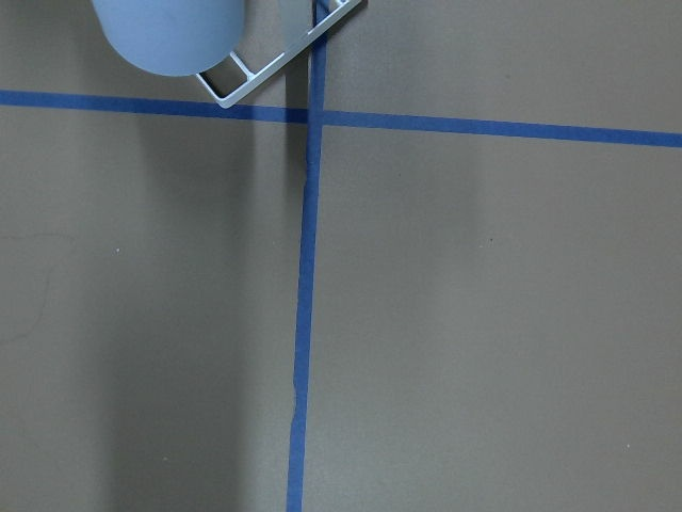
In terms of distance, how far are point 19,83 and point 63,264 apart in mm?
125

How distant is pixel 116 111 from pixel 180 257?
0.108 meters

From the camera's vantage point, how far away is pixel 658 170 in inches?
13.83

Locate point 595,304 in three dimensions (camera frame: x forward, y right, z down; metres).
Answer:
(0.345, 0.178, 0.035)

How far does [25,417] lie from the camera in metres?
0.319

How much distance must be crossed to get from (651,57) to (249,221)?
31.2cm

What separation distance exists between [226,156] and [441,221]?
0.154 m

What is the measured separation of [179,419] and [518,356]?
0.766ft

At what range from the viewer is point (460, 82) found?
1.134 feet

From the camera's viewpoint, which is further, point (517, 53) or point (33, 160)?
point (517, 53)

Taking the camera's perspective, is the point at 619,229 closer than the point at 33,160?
No

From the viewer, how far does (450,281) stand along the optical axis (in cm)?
34.0

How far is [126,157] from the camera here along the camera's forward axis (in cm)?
33.0

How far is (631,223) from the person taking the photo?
0.349m

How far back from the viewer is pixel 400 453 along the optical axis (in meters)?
0.333

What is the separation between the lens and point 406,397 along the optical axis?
0.335 metres

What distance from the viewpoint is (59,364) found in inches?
12.68

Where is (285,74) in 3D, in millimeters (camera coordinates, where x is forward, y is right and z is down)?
(339, -39, -124)

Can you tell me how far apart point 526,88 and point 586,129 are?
5.2cm

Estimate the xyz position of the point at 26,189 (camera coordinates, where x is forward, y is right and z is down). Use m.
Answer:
(0.325, -0.209, -0.043)
